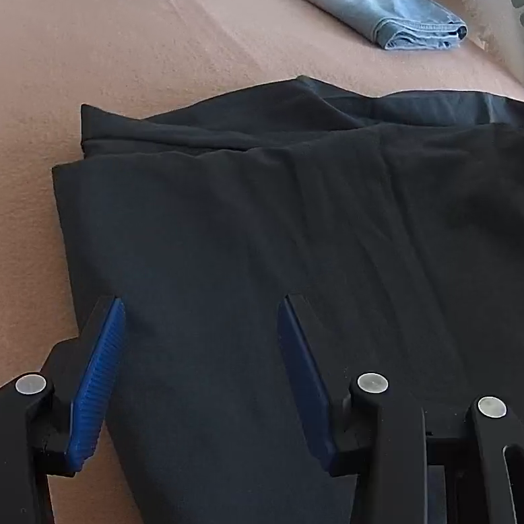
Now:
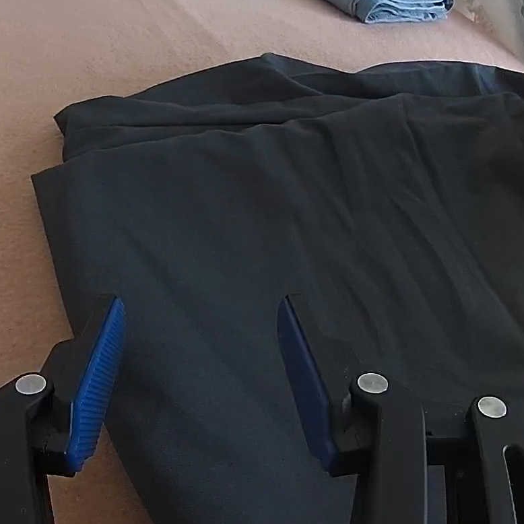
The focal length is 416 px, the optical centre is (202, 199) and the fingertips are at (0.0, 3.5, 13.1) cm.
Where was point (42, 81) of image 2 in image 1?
[91, 88]
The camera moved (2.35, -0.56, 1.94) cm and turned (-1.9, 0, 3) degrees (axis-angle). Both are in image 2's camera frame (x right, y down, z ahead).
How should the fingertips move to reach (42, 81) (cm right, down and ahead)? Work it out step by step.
Match in image 1: (91, 88)
Lens distortion: too large to triangulate
Estimated depth ≈ 24.2 cm
Right of the camera ≈ -10.1 cm
Down from the camera ≈ -7.4 cm
Offset = (right, down, depth) - fingertips = (-10.1, -7.4, 24.2) - (0.0, 3.5, 13.1) = (-10.1, -10.9, 11.1) cm
Between the fingers? no
